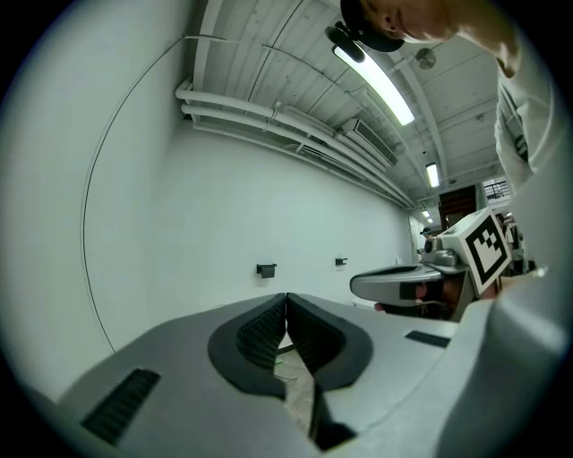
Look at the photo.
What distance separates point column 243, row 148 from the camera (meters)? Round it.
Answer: The camera is 1.44 m from point column 243, row 148.
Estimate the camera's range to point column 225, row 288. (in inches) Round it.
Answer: Estimated at 45 in.
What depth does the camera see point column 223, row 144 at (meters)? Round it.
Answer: Approximately 1.33 m.
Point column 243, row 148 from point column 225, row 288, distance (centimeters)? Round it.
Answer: About 156 cm, straight-line.
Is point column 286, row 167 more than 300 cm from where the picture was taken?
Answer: no
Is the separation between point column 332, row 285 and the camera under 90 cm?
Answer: no
